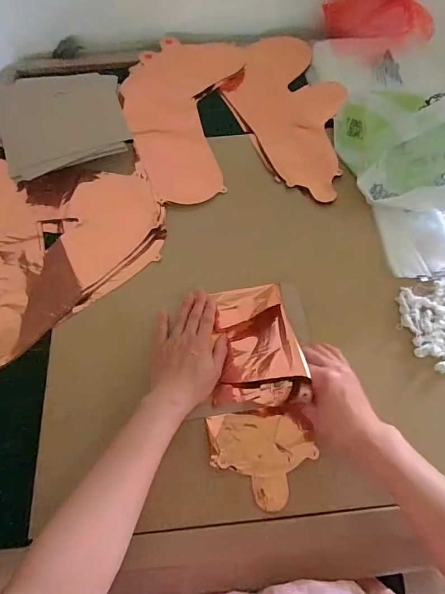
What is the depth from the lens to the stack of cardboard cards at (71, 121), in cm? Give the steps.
Edges: (0, 135), (119, 99)
True size parallel to the image plane ≈ 22.7 cm
Size in pixels = √((119 − 0)² + (135 − 99)²) = 124 px
Focal length ≈ 370 px
Distance = focal length × true size / size in pixels = 370 × 22.7 / 124 = 67.7 cm
